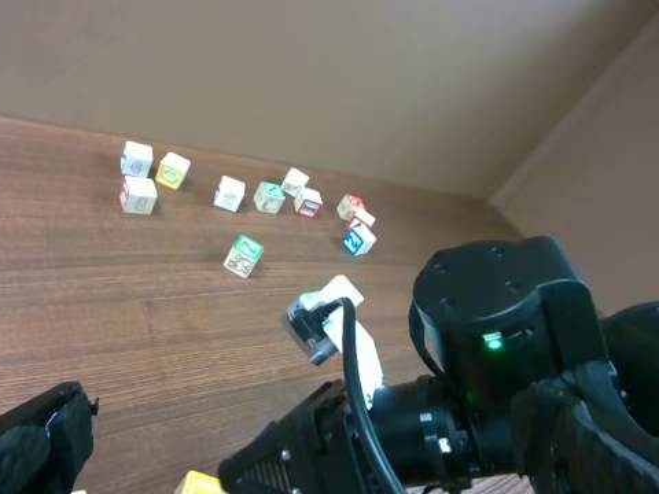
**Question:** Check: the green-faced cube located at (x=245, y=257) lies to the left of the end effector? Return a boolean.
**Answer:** true

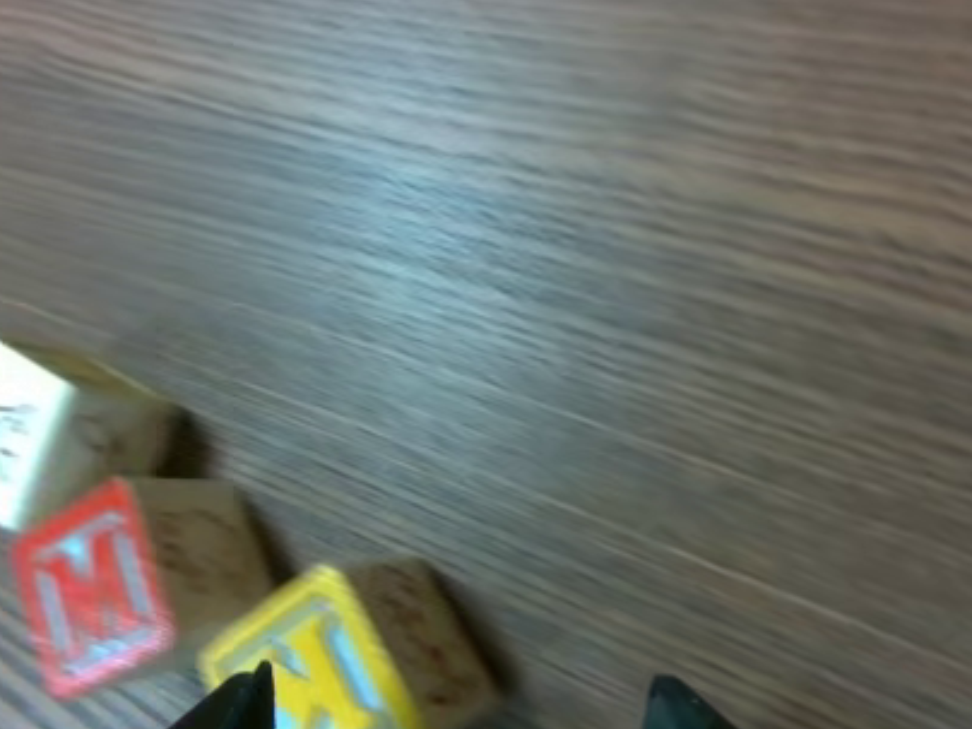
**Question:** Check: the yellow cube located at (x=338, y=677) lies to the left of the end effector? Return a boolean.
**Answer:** true

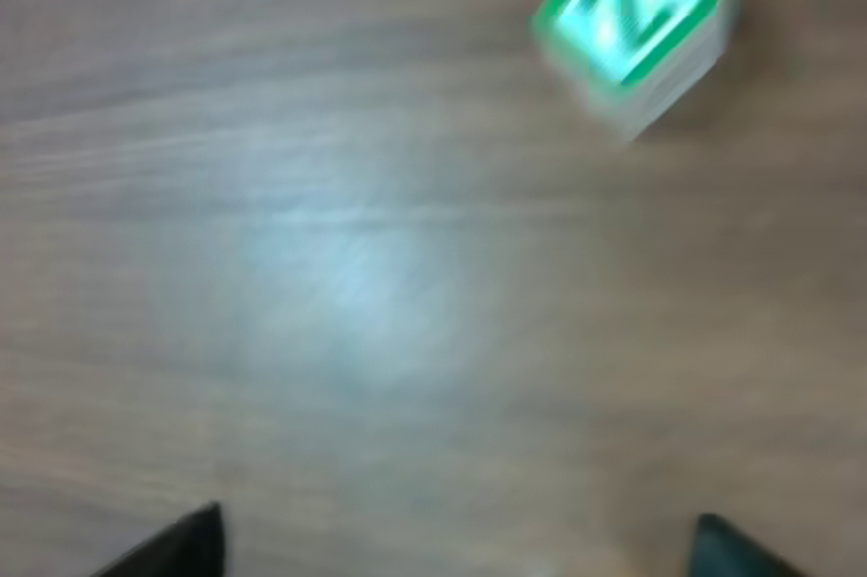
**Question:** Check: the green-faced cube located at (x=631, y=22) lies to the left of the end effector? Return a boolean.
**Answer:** false

